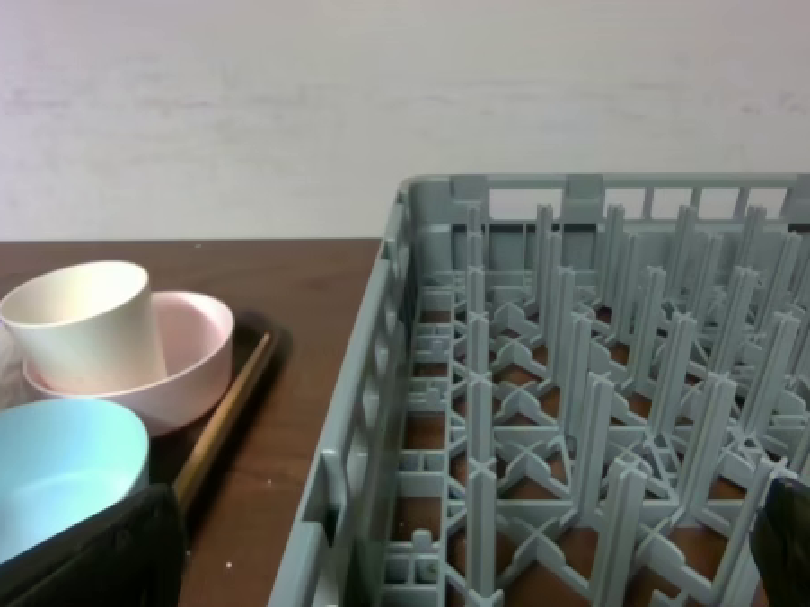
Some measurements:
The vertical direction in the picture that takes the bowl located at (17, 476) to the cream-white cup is up.
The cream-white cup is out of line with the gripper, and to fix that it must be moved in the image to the right.
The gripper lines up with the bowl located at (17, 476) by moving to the left.
